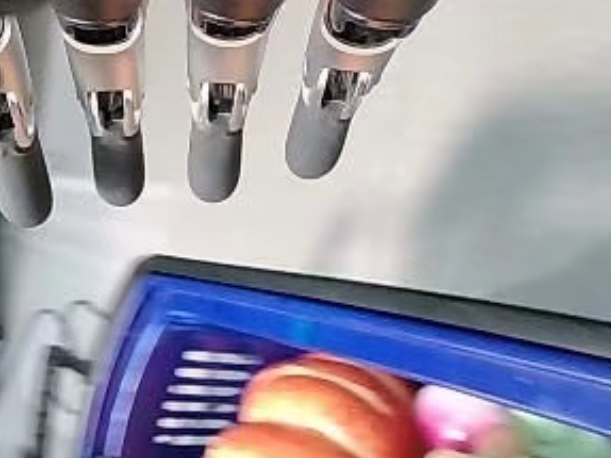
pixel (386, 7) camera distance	0.13 metres
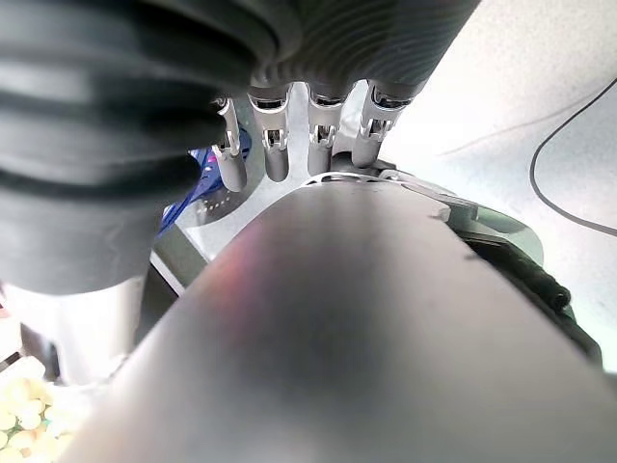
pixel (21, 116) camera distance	0.04 metres
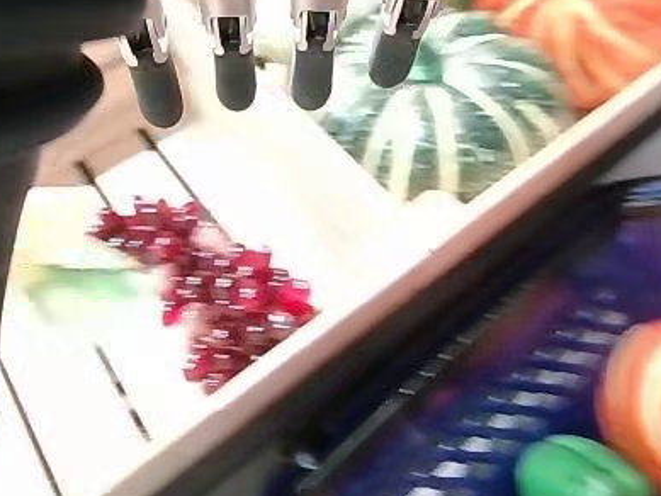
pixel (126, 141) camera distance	0.54 metres
